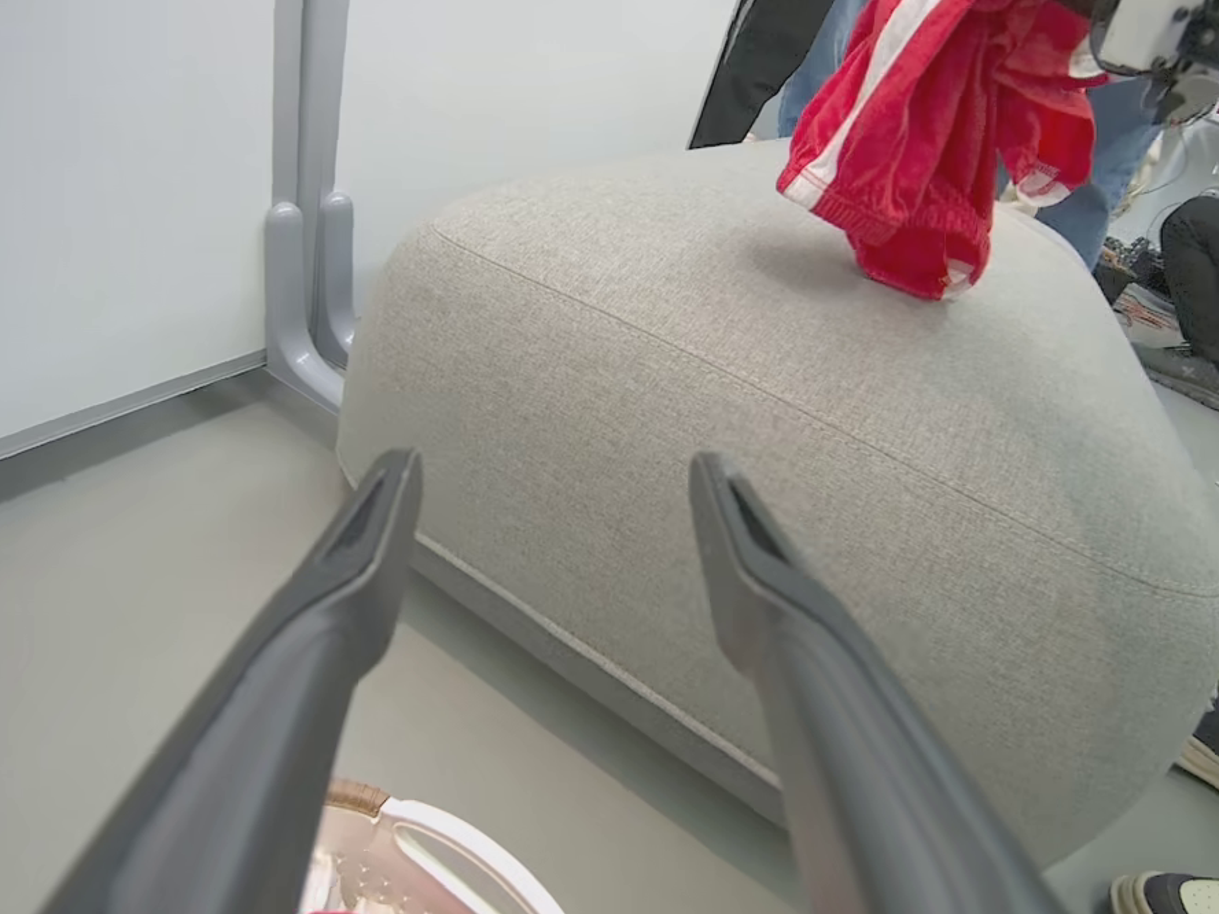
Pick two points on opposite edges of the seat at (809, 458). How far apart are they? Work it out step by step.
True size ≈ 50.7 cm
Edges: (440, 212), (1197, 717)
Size in the image = sqrt((1197 - 440)^2 + (717 - 212)^2) = 910 px
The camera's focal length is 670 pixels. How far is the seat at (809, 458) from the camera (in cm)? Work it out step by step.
Distance = focal length * true size / size in the image = 670 * 50.7 / 910 = 37.3 cm
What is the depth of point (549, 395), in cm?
39.6
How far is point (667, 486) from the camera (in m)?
0.372
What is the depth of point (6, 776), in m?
0.402
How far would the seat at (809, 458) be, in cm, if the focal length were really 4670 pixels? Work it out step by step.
Distance = focal length * true size / size in the image = 4670 * 50.7 / 910 = 260.2 cm
